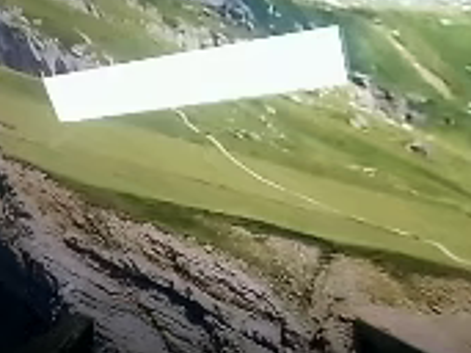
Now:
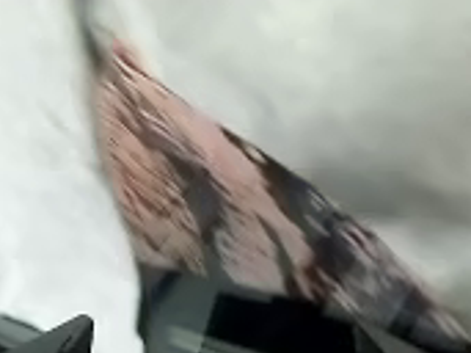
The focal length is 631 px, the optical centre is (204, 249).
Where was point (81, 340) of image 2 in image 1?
on the gripper
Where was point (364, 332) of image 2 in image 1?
on the gripper
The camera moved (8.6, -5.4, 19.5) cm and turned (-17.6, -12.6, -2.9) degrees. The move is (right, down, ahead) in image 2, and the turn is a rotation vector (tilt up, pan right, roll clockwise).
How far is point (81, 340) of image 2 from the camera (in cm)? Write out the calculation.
Same point in image 1: it moves with the camera, so can't triangulate
Estimated depth ≈ 15.5 cm
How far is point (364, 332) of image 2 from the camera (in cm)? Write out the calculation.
Same point in image 1: it moves with the camera, so can't triangulate
Estimated depth ≈ 15.7 cm
